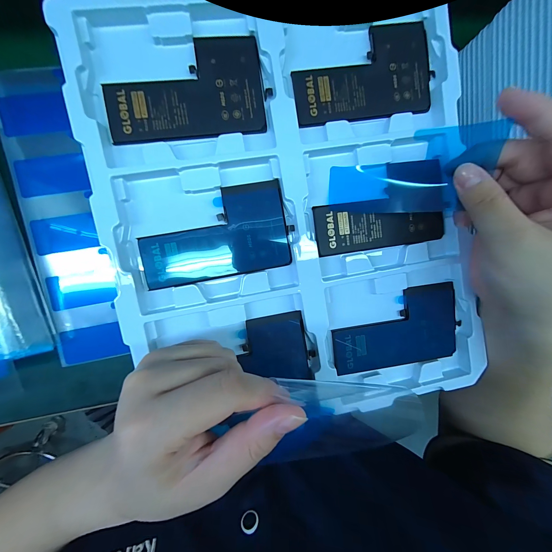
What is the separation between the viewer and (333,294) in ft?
0.666

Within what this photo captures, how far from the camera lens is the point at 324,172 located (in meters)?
0.192

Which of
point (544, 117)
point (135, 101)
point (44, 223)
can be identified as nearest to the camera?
point (544, 117)

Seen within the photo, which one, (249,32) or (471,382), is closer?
(249,32)

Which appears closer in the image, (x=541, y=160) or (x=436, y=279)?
(x=541, y=160)

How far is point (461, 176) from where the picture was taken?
6.25 inches

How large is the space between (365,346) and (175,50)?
0.263 m

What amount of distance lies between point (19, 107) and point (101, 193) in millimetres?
209

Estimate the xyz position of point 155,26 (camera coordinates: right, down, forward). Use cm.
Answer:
(-8.2, -17.0, 16.5)

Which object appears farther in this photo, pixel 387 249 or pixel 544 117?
pixel 387 249

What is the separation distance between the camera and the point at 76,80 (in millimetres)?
156

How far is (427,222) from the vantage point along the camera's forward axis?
0.660ft

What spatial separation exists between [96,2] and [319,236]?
21.1 centimetres

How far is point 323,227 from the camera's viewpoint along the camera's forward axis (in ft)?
0.626

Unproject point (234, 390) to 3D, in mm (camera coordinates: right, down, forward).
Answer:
(-19, 53, 112)

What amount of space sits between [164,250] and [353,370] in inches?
6.97

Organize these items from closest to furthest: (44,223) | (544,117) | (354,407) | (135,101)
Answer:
1. (544,117)
2. (135,101)
3. (354,407)
4. (44,223)

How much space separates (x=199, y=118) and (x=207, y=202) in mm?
59

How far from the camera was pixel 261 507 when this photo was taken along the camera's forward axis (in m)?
0.167

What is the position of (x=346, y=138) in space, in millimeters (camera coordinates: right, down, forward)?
(54, -105, 185)

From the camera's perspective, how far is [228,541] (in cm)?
15.5

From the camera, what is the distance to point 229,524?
0.531ft

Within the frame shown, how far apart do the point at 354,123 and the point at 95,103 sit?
0.187m
